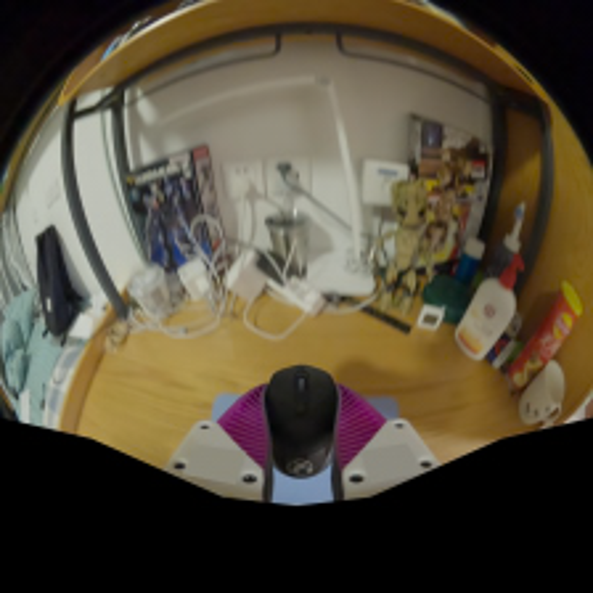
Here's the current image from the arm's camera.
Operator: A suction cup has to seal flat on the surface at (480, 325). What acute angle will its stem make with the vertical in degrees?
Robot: 90
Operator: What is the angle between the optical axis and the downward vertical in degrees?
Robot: 48
